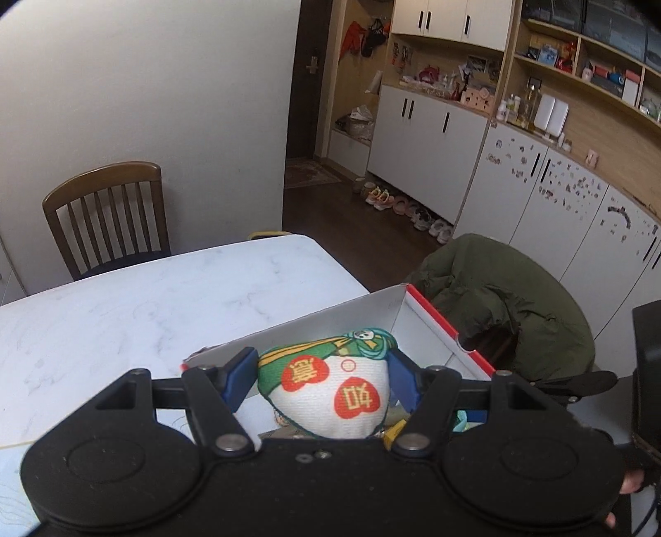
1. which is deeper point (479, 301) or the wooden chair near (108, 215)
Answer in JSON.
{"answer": "wooden chair near (108, 215)"}
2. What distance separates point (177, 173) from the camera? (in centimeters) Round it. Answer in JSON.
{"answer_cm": 104}
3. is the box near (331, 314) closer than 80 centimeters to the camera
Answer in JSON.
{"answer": true}
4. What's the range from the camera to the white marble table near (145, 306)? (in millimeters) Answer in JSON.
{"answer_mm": 429}
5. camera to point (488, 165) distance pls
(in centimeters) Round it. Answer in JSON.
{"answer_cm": 161}
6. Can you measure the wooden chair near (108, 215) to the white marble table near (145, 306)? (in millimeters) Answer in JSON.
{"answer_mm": 744}
